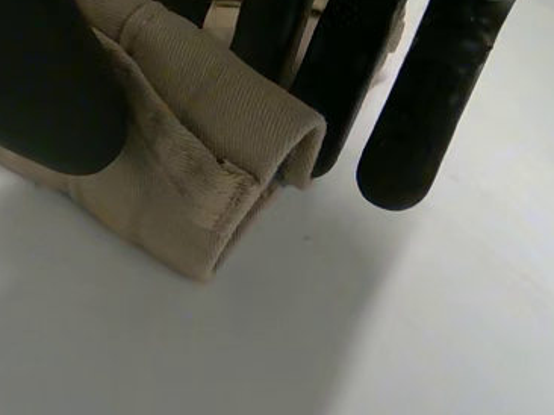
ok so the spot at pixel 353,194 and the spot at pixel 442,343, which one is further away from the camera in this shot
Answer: the spot at pixel 353,194
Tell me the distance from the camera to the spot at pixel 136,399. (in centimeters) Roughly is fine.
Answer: 11 centimeters
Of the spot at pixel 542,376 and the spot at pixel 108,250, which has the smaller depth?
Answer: the spot at pixel 108,250
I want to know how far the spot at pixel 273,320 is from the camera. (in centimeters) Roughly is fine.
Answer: 14 centimeters
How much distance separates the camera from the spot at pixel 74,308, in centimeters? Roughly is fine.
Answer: 12 centimeters
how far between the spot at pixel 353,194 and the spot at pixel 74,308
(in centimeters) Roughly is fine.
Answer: 10 centimeters
